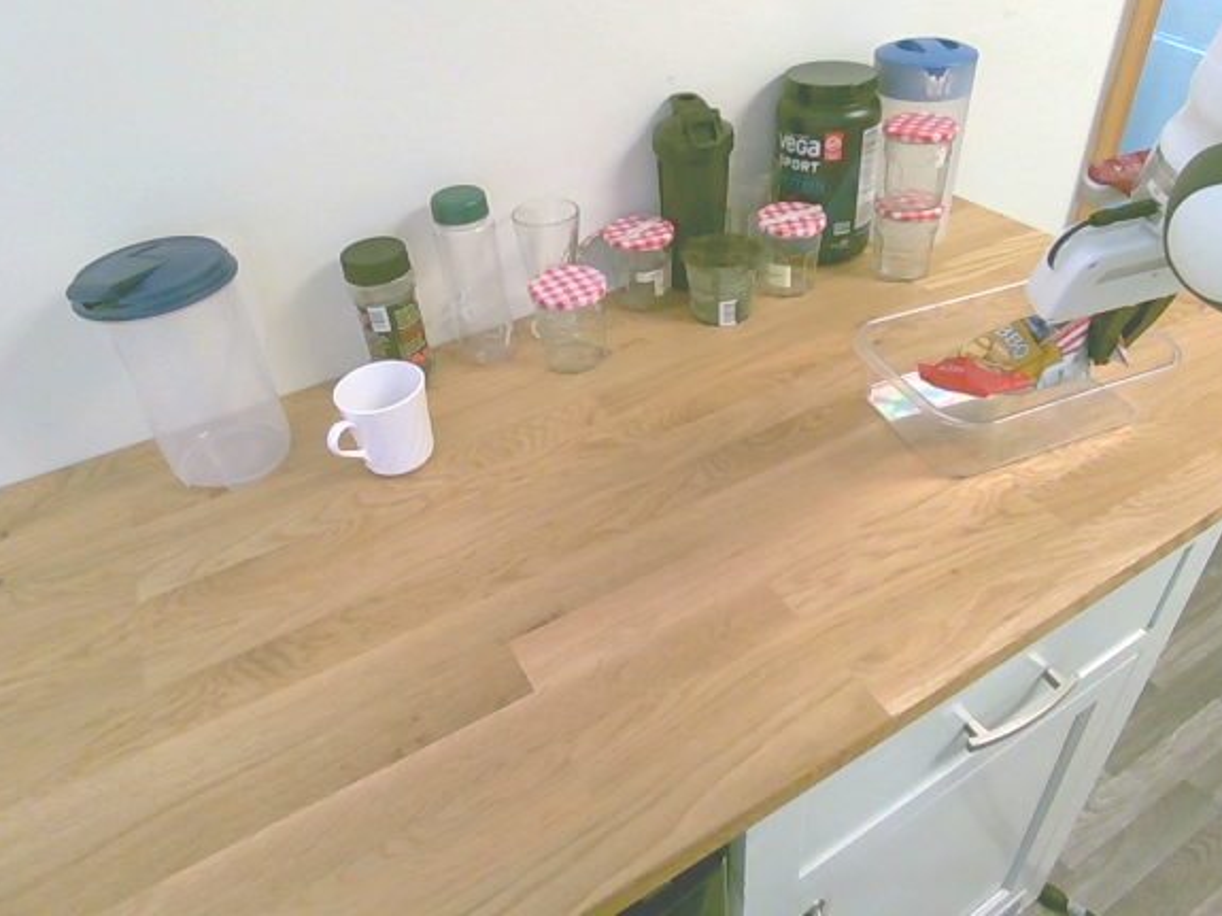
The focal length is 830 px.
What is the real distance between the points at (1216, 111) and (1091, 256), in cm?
10.9
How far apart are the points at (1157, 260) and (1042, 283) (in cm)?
7.5
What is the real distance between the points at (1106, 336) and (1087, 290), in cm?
11.8
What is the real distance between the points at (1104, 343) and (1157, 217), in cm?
16.1
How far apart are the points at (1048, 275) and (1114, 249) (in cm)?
4.5
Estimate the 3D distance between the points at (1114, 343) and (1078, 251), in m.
0.151
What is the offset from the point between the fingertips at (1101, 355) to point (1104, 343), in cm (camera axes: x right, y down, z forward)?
-1.2, -0.9, -2.5
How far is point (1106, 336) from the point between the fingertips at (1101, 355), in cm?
3.8
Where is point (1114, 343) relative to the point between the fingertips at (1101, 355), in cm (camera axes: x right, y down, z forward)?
-1.1, -0.8, -3.7
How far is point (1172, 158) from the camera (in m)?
0.528
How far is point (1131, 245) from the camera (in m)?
0.561
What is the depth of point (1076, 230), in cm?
55.7
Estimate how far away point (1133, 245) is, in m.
0.561
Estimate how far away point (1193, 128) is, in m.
0.509
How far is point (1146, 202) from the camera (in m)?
0.555
